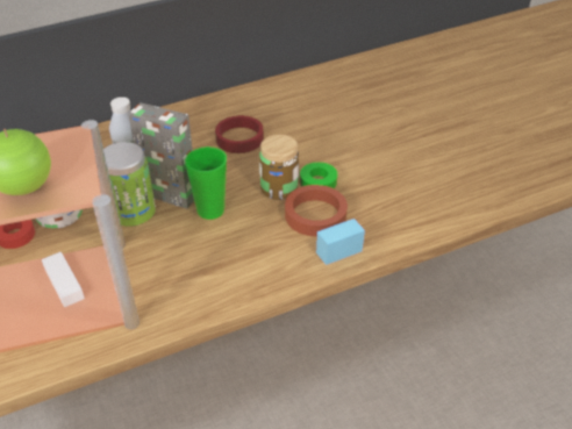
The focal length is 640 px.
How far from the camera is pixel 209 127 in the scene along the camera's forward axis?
1264 mm

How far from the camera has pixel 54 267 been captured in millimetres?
941

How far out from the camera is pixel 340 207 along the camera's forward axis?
41.45 inches

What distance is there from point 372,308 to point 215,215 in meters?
0.89

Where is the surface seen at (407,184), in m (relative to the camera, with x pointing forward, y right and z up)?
(1.135, 0.207, 0.051)

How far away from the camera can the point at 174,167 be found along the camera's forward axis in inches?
40.61

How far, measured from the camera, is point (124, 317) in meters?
0.88

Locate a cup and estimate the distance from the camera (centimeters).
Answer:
(207, 181), 100.1 centimeters

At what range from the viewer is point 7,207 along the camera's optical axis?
0.73 metres

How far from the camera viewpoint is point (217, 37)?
147.4 centimetres

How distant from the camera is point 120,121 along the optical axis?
1.06 meters

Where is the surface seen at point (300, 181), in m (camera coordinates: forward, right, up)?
(1.128, 0.024, 0.056)
